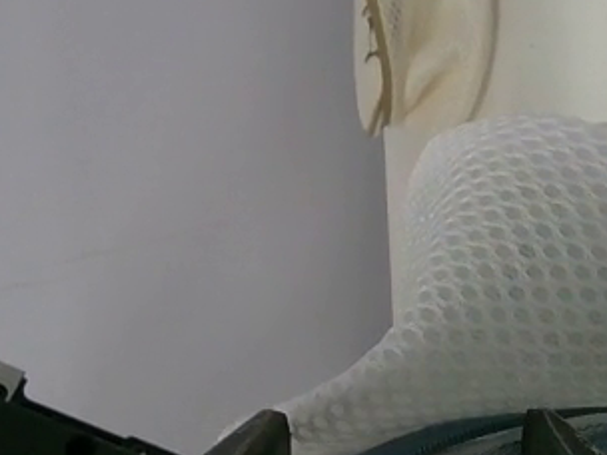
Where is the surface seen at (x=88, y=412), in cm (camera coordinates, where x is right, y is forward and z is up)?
(-19.5, 73.9, -17.1)

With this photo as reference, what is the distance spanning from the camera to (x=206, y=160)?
73.8 centimetres

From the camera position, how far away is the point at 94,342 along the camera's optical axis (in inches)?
29.06

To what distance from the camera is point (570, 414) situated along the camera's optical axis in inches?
5.39

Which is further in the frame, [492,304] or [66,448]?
[66,448]

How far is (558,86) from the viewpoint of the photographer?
0.389 meters

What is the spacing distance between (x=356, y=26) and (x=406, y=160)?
0.115m

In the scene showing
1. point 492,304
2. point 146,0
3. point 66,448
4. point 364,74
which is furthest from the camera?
point 146,0

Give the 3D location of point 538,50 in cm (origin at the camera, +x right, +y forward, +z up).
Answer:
(12.2, 40.5, 9.2)

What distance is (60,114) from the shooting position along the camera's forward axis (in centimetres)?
71.4

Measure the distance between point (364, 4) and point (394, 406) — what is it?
52.1 centimetres

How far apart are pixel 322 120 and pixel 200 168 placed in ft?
0.395

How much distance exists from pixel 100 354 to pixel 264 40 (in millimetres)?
320

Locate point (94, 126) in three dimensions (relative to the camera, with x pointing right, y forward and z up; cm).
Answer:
(-17.6, 71.9, 8.4)

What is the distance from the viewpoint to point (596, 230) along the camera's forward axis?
13.3 centimetres

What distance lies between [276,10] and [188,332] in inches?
11.95

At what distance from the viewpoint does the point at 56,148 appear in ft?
2.347

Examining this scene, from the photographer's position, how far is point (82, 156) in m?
0.720

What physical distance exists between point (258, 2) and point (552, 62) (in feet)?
1.289

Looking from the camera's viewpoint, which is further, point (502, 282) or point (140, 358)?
point (140, 358)

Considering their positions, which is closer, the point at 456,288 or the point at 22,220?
the point at 456,288

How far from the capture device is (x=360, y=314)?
2.562 ft

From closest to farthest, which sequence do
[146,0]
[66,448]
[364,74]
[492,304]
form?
1. [492,304]
2. [66,448]
3. [364,74]
4. [146,0]
